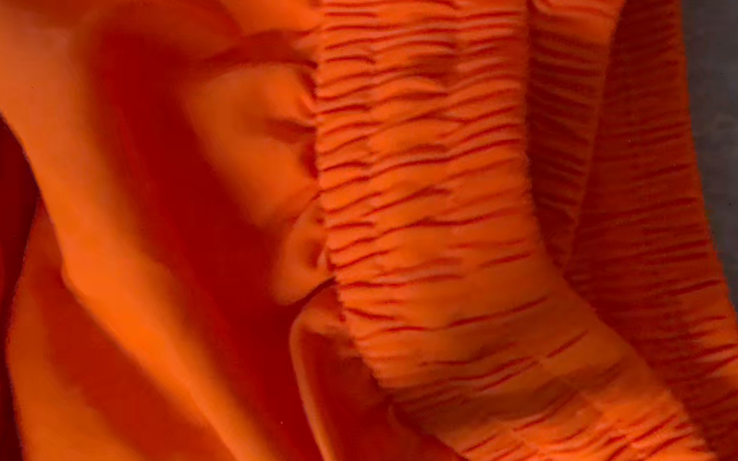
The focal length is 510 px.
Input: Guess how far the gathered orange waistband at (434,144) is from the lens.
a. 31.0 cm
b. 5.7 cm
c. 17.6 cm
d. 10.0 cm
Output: d
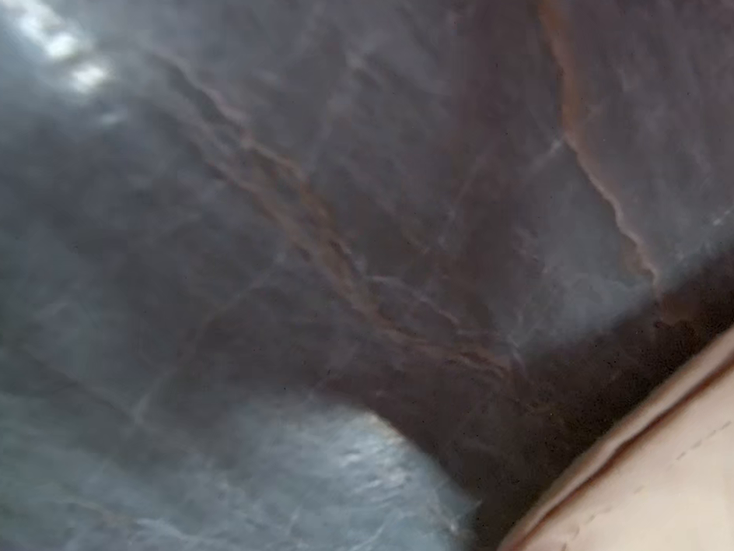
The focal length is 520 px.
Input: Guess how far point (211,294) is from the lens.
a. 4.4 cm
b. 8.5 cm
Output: b
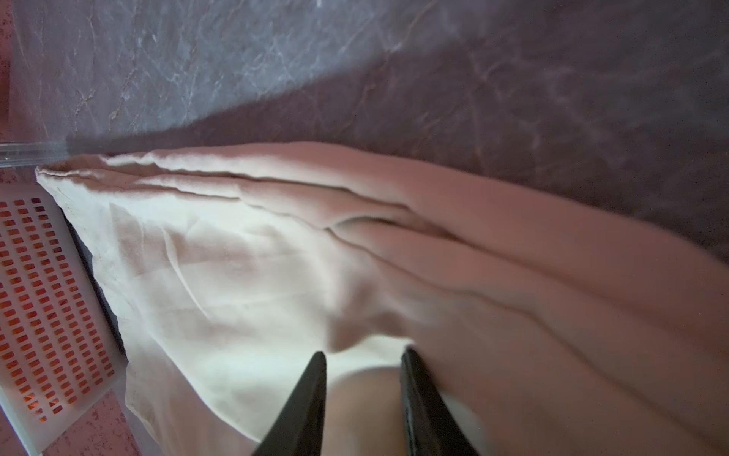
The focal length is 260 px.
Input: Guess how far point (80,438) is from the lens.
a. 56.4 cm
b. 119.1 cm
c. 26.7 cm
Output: a
